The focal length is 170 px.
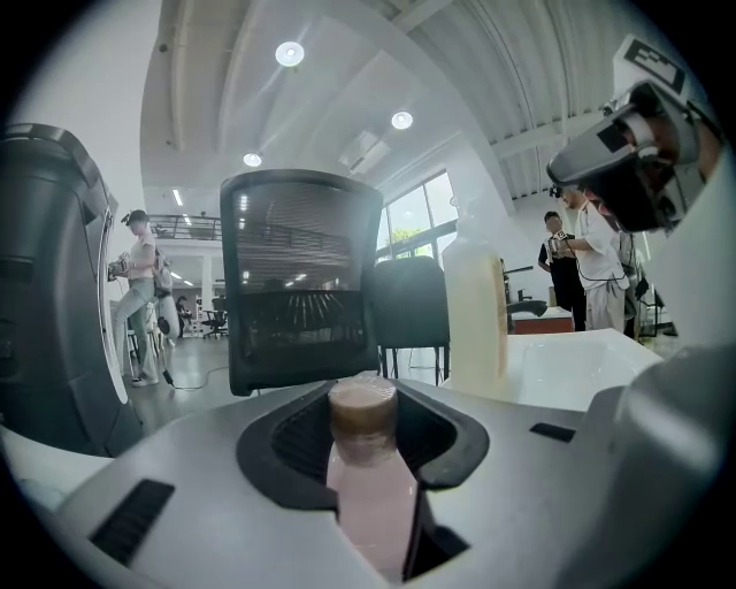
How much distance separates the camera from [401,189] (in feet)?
17.157

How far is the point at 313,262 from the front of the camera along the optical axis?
49.0cm

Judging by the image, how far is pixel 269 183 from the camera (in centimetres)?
37.3

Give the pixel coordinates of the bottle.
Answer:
[370, 484]

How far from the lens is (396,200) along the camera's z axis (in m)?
5.820

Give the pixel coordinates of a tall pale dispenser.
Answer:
(476, 305)

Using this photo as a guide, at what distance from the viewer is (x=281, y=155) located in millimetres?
4185

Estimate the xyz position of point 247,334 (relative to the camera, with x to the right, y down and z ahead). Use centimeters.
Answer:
(-33.7, 11.3, 43.0)

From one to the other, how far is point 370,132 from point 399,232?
3259 mm

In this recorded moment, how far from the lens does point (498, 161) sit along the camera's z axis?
1.681 m

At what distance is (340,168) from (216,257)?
481.4cm

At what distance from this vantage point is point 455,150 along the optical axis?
368.4 cm

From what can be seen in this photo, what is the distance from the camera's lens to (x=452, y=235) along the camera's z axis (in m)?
4.467

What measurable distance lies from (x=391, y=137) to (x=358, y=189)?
5362mm

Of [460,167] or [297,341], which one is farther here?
[460,167]

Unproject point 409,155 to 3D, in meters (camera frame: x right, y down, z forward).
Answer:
(1.310, -4.248, 4.408)

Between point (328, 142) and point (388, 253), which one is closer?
point (328, 142)

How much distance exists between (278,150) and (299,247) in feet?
19.698

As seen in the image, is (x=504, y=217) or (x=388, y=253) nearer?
(x=504, y=217)
